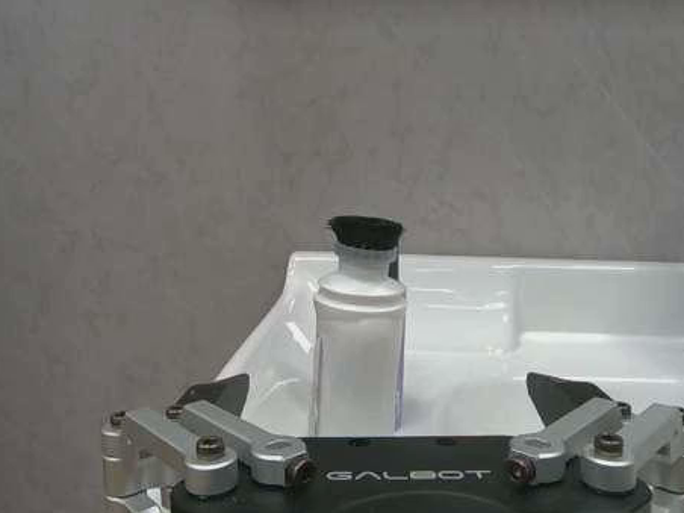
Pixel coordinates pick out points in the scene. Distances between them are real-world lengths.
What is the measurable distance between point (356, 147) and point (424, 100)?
80mm

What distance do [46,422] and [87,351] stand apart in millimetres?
102

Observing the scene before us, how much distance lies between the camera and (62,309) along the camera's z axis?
2.131 feet

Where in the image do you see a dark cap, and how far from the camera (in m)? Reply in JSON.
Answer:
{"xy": [365, 233], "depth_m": 0.267}

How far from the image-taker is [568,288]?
22.44 inches

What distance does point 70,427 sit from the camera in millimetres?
677

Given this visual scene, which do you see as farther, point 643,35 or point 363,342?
point 643,35

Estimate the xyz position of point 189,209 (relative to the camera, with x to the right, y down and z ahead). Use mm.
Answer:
(-155, -48, 615)

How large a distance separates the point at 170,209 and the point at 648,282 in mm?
478

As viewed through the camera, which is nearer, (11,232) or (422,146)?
(422,146)

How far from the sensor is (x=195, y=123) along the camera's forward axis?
597 mm

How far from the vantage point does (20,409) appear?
0.678 m

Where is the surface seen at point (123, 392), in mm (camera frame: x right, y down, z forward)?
(-240, 149, 662)

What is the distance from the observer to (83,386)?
0.665 metres

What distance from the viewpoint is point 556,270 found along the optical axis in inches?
22.50

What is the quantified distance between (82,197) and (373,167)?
30.2cm

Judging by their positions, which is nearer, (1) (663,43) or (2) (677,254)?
(1) (663,43)

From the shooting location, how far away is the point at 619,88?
1.815ft
